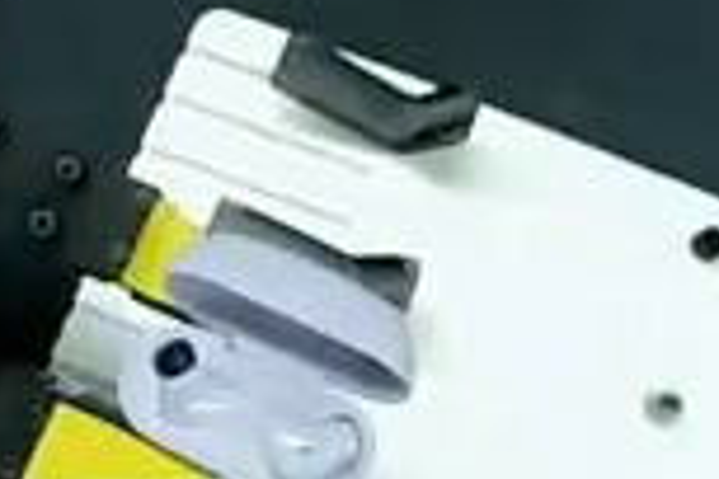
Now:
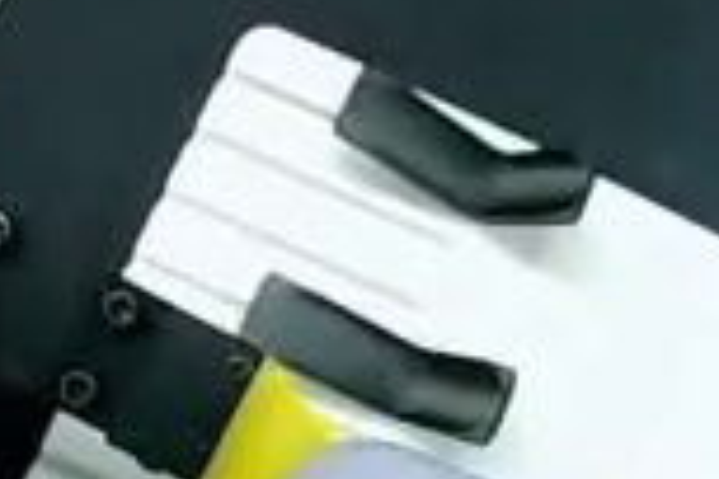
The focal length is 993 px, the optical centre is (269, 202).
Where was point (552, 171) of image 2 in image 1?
[444, 104]
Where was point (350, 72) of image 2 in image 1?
[280, 39]
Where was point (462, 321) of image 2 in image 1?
[382, 230]
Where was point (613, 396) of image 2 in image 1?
[521, 290]
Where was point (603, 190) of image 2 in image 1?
[492, 116]
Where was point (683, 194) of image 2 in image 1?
[577, 121]
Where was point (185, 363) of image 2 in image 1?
[108, 193]
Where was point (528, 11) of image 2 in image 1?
out of view
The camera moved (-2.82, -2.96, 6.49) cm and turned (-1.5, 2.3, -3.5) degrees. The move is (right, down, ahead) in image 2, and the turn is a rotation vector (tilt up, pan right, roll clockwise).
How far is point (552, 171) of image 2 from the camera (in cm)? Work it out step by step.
In image 1: (444, 104)
Lens distortion: too large to triangulate
Depth by eye ≈ 25.1 cm
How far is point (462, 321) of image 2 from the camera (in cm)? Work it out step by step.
In image 1: (382, 230)
Lens distortion: small
With the camera's turn undone = (382, 230) rotated by (1.5, -2.3, 3.5) degrees = (341, 210)
Parallax in x = 341 - 462 = -121 px
Pixels from centre = 341 - 269 = 72 px
Depth = (focal length * move right - pixels from centre * move ahead) / parallax = (993 * (-2.82) - 72 * 6.49) / (-121) = (-2800.26 - 467.28) / (-121) = -3267.54 / (-121) = 27.0 cm
